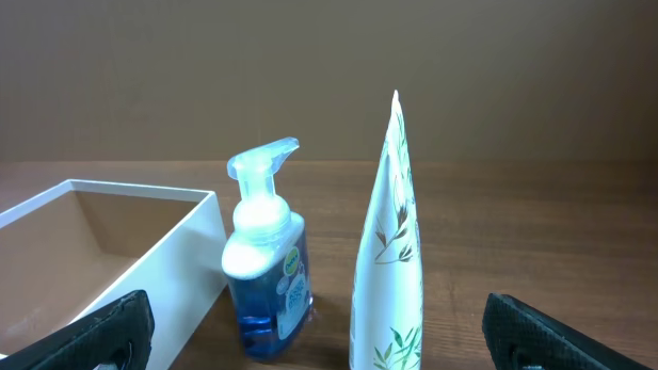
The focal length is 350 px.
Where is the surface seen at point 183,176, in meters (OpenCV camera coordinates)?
(-0.258, -0.015, 0.613)

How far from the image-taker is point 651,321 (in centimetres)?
29.9

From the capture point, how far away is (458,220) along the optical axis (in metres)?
0.45

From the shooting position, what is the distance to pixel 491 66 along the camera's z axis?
525mm

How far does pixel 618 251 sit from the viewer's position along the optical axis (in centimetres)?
37.9

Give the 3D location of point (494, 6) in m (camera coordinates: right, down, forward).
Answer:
(0.234, -0.252, 0.484)

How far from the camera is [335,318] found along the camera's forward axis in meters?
0.32

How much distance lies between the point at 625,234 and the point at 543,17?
0.31 metres

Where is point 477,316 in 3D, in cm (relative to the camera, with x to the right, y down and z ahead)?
(13.4, 11.9, 31.3)

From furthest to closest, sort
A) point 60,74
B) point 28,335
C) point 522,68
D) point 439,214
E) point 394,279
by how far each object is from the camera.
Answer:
point 60,74, point 522,68, point 439,214, point 28,335, point 394,279

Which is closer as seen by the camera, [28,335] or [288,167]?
[28,335]

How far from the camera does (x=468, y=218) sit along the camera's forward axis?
450 millimetres

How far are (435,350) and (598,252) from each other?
238 mm

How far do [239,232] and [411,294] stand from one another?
143mm

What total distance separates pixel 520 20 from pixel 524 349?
21.37 inches

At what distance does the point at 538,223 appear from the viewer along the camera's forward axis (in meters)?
0.43

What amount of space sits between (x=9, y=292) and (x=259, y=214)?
0.28 metres

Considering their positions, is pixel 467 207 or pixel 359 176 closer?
pixel 467 207

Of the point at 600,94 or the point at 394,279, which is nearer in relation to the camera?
the point at 394,279

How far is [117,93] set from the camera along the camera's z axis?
24.25 inches

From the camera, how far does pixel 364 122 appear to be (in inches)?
23.35

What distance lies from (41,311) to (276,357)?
0.821ft

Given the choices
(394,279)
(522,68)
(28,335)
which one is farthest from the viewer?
(522,68)
